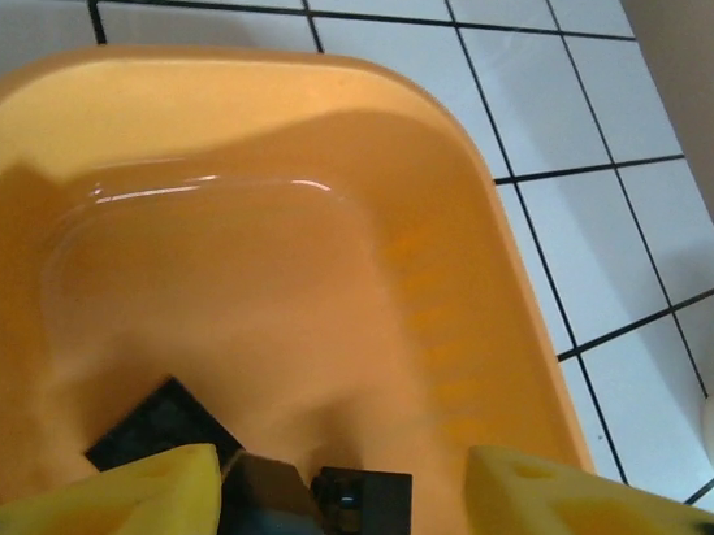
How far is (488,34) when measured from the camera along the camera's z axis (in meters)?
0.322

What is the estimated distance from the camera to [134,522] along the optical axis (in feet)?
0.206

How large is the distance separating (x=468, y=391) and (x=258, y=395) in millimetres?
81

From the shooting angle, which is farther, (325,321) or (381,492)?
(325,321)

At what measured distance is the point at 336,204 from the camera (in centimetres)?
22.2

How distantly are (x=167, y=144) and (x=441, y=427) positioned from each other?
15.2cm

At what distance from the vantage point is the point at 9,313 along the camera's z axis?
0.142 meters

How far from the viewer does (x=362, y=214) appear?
0.225 meters

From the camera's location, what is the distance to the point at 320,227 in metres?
0.217

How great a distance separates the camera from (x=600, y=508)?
0.071m

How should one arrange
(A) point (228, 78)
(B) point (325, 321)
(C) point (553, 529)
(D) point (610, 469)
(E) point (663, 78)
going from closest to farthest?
(C) point (553, 529)
(A) point (228, 78)
(B) point (325, 321)
(D) point (610, 469)
(E) point (663, 78)

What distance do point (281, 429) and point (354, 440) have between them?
0.100ft

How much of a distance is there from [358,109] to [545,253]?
157 mm

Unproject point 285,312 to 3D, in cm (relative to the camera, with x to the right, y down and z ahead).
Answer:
(-2.8, 1.8, 19.9)

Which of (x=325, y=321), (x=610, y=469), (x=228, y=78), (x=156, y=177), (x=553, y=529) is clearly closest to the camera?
(x=553, y=529)

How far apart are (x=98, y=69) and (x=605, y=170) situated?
1.025ft

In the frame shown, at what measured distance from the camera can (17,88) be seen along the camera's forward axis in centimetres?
11.5

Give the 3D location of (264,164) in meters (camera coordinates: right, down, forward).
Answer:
(-0.036, -0.040, 0.200)

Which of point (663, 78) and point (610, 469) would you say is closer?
point (610, 469)

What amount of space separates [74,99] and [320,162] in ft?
0.326

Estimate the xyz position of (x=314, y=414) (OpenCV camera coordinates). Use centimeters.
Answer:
(-1.6, 5.6, 19.3)

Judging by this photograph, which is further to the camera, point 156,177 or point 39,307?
point 156,177

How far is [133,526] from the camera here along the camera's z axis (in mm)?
62
